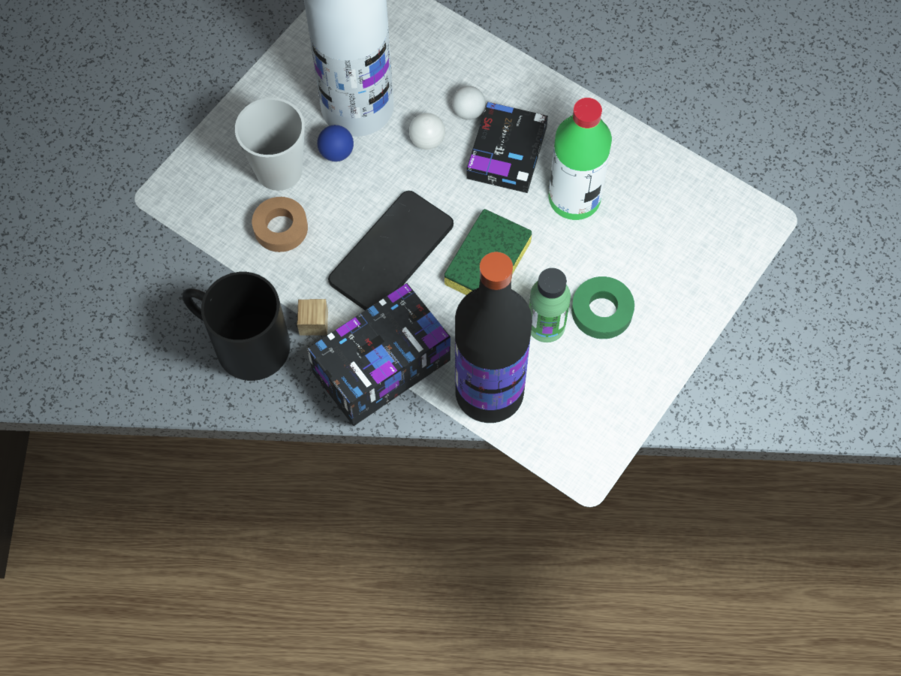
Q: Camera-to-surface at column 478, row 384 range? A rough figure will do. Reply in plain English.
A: I'd estimate 5 feet.
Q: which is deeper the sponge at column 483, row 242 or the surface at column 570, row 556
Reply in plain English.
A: I think the surface at column 570, row 556.
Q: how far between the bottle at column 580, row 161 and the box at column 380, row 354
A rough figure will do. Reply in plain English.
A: Just about 1 foot.
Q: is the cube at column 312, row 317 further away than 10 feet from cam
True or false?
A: false
